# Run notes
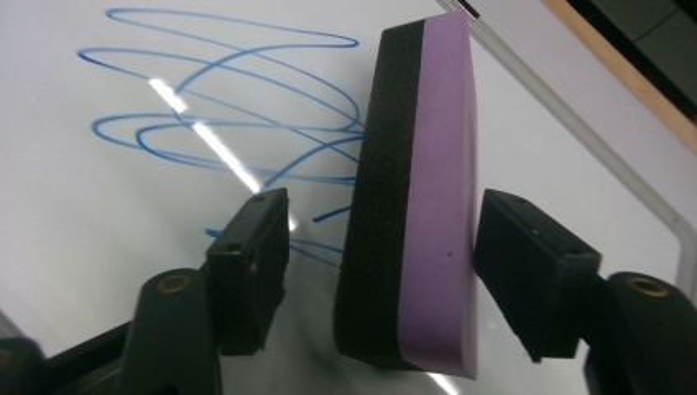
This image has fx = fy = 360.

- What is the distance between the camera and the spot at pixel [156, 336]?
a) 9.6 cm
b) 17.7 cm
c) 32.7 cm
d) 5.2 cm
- d
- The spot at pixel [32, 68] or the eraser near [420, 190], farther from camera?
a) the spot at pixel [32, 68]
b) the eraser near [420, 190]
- a
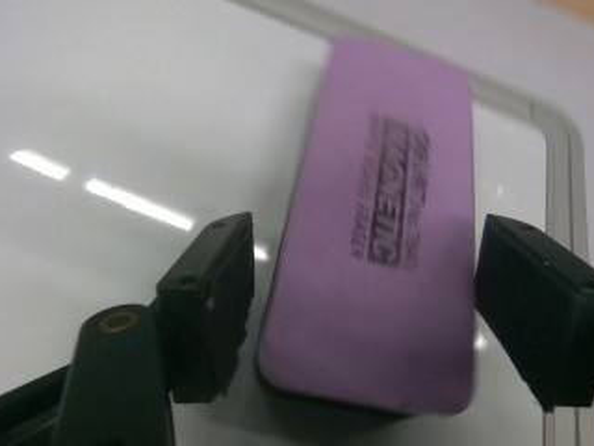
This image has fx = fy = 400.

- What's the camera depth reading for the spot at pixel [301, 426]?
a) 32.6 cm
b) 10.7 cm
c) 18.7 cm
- b
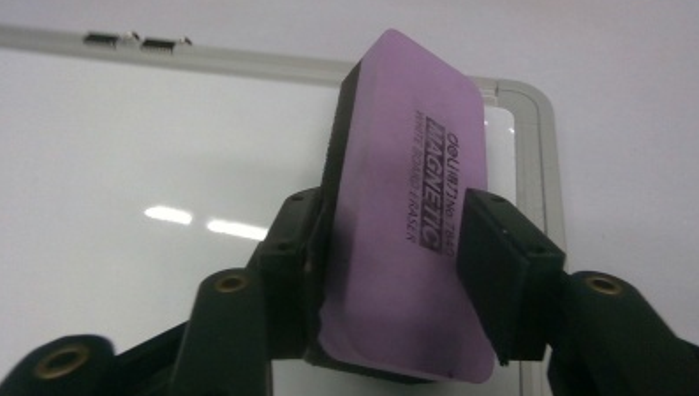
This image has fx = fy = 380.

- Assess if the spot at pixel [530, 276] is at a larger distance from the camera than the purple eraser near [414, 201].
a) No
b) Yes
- a
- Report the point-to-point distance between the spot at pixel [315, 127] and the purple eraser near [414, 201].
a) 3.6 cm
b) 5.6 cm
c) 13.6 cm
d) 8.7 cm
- d
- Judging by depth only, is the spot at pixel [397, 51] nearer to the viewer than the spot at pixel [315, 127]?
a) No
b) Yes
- b
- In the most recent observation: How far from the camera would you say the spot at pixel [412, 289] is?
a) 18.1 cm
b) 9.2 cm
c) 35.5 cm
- b
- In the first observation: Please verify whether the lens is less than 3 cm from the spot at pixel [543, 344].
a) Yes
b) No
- b
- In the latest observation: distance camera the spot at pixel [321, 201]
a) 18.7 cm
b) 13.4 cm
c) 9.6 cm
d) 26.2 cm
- c
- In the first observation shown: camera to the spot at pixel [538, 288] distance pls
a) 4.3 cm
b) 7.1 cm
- b
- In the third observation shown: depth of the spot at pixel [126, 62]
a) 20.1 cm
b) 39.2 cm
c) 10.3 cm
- a
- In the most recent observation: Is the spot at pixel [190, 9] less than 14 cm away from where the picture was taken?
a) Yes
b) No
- b
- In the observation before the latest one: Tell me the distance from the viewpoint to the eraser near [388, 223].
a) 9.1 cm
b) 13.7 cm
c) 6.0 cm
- a
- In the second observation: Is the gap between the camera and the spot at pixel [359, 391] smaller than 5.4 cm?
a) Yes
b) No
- b
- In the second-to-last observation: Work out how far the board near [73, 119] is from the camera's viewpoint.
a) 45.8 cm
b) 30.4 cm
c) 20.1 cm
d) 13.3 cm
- d
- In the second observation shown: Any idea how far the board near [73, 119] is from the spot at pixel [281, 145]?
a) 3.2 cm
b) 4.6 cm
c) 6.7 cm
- c
